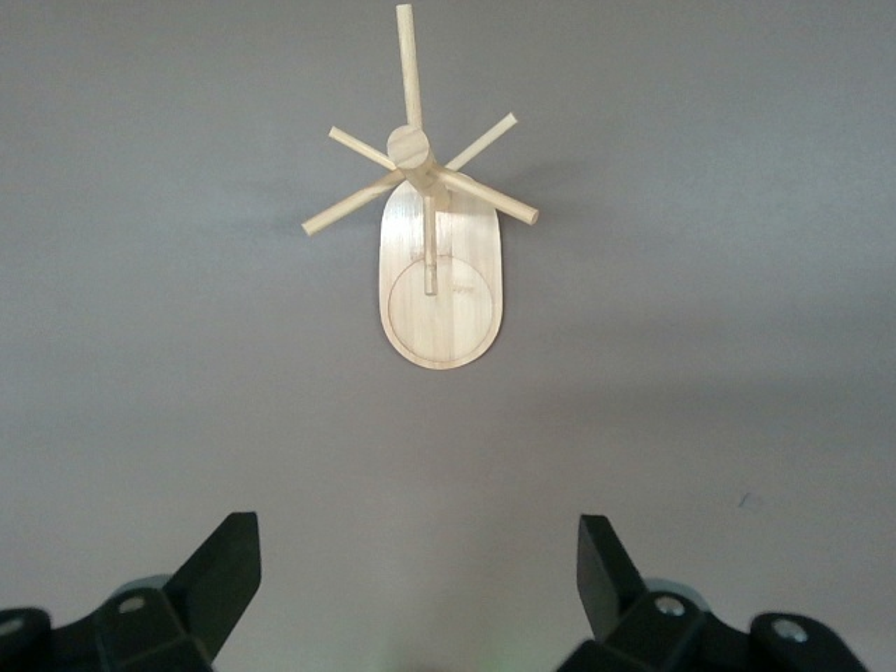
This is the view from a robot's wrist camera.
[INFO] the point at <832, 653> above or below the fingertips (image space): Below.
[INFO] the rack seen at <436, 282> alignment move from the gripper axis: Left: 4mm; up: 86mm.
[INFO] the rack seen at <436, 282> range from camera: 445mm.
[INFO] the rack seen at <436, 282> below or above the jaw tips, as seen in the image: Above.
